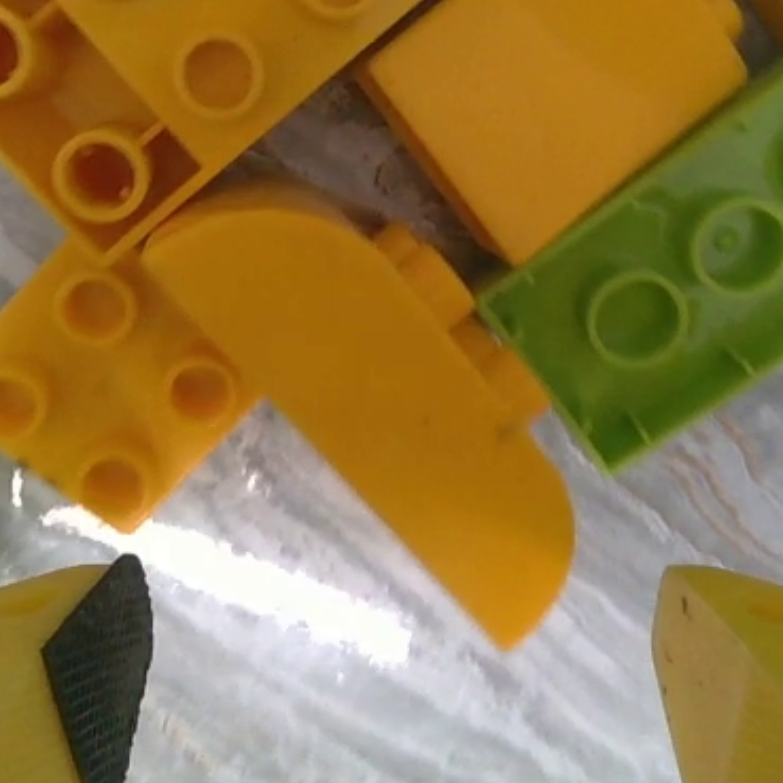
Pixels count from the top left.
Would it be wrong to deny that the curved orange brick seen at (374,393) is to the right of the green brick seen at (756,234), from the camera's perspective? no
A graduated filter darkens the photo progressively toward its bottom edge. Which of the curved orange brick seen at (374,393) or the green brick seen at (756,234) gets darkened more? the curved orange brick
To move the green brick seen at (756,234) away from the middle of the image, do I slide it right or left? right
